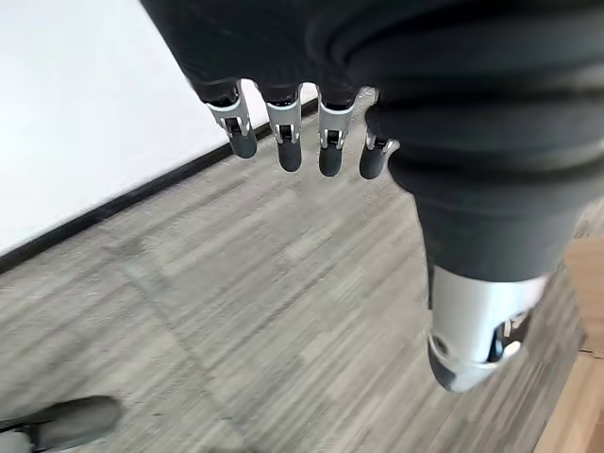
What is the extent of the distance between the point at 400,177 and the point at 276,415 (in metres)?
0.64

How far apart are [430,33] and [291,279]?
2.070 feet

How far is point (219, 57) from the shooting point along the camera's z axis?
7.3 centimetres

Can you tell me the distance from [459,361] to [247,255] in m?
0.58

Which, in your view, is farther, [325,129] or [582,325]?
[582,325]

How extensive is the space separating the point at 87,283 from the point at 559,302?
1.38 m

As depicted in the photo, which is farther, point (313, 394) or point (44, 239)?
point (313, 394)

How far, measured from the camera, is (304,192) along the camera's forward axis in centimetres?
72.9

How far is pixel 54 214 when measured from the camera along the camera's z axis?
1.629 feet

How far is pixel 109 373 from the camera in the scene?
495mm

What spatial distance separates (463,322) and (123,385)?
591mm

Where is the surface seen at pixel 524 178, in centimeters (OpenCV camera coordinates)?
(3.6, -1.1, 5.0)

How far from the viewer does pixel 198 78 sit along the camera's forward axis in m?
0.08

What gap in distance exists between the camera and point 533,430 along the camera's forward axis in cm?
91.3

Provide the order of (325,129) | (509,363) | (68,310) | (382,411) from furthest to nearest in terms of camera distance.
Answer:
1. (509,363)
2. (382,411)
3. (68,310)
4. (325,129)

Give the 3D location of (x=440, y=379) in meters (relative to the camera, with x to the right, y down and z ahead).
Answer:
(0.044, 0.046, 0.099)

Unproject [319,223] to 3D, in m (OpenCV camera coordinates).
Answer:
(0.027, -0.048, 0.726)

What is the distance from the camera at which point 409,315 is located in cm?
78.4

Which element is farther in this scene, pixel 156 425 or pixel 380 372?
pixel 380 372

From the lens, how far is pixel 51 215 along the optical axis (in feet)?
1.62

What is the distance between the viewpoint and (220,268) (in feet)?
1.98

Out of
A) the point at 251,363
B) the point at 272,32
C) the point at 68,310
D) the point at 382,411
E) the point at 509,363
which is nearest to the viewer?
the point at 272,32

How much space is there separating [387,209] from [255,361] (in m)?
0.53
